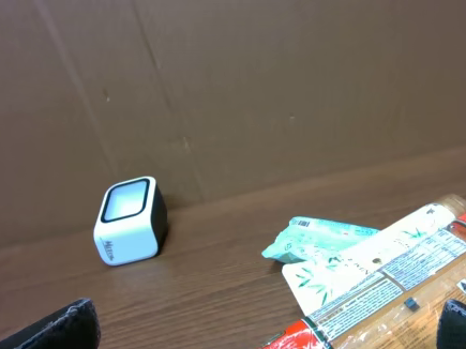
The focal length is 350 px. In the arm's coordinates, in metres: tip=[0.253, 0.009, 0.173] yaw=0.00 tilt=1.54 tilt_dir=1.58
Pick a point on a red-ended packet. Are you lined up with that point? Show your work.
Red-ended packet: at (360, 343)
Spot straight below the gripper: below the picture
Error right in the picture ≈ 0.030 m
Error up in the picture ≈ 0.105 m
Picture right, in the arm's axes = (cos(yaw), sin(yaw)) = (cos(0.00), sin(0.00)) = (1.000, 0.000)
Picture up, in the arm's axes = (-sin(yaw), cos(yaw)) = (0.000, 1.000)
Move = error right × picture right + error up × picture up = 0.030 × (1.000, 0.000) + 0.105 × (0.000, 1.000) = (0.030, 0.105) m
Target = tip + move = (0.253, 0.009) + (0.030, 0.105) = (0.283, 0.114) m
Length of the move = √(0.030² + 0.105²) = 0.109 m
Lined up (within 0.02 m)? 0.109 ≥ 0.02, so no
